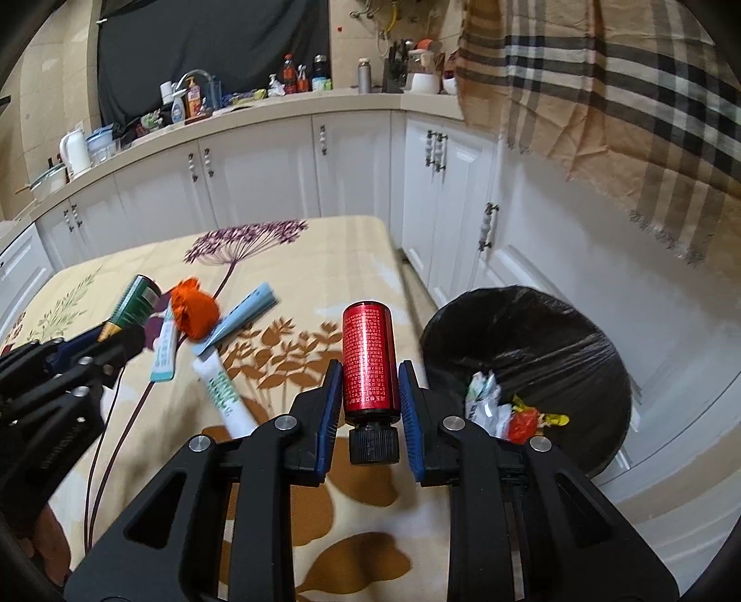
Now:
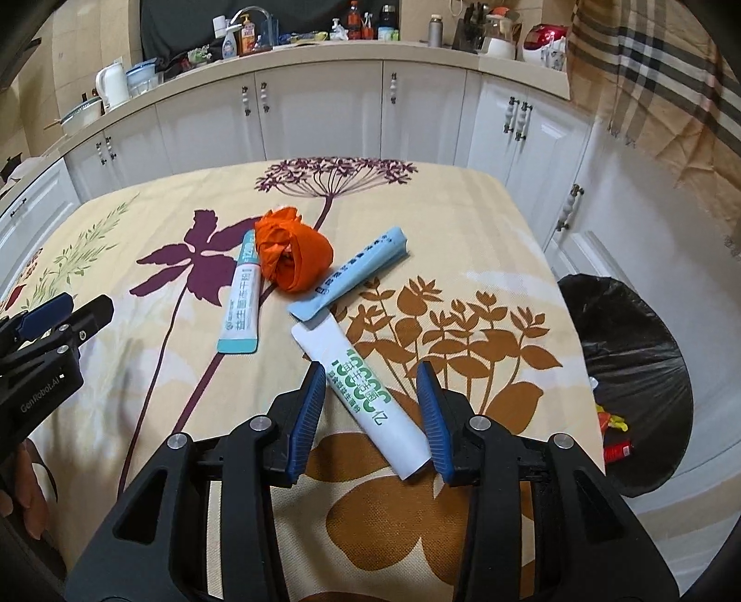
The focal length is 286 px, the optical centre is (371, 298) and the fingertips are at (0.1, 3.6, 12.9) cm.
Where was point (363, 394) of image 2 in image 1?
[222, 397]
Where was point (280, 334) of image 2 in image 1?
[187, 366]
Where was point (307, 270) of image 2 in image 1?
[199, 322]
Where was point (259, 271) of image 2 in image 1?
[175, 325]
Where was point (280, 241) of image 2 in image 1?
[181, 303]
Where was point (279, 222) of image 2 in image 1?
[180, 291]
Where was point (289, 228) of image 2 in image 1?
[184, 294]
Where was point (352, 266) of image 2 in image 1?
[230, 316]
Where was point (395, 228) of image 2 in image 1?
[264, 283]
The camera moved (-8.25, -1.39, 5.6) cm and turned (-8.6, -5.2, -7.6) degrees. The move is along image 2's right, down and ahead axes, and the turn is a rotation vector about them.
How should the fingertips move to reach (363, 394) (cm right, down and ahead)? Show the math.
Same point in image 1: (222, 397)
Lens distortion: too large to triangulate
Estimated depth ≈ 11.6 cm
Right of the camera = (x - centre x) * depth / focal length = (363 - 371) * 11.6 / 286 = -0.3 cm
Down from the camera = (y - centre y) * depth / focal length = (394 - 298) * 11.6 / 286 = 3.9 cm
Offset = (right, down, depth) - fingertips = (-0.3, 3.9, 11.6) - (0.1, 3.6, 12.9) = (-0.4, 0.3, -1.3) cm
Would the fingertips close on that exact spot? yes
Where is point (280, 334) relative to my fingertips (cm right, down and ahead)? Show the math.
Same point in image 1: (187, 366)
Lens distortion: too large to triangulate
Estimated depth ≈ 14.8 cm
Right of the camera ≈ -4.9 cm
Down from the camera ≈ 1.9 cm
Offset = (right, down, depth) - fingertips = (-4.9, 1.9, 14.8) - (0.1, 3.6, 12.9) = (-5.0, -1.7, 1.9) cm
Would the fingertips close on that exact spot? no
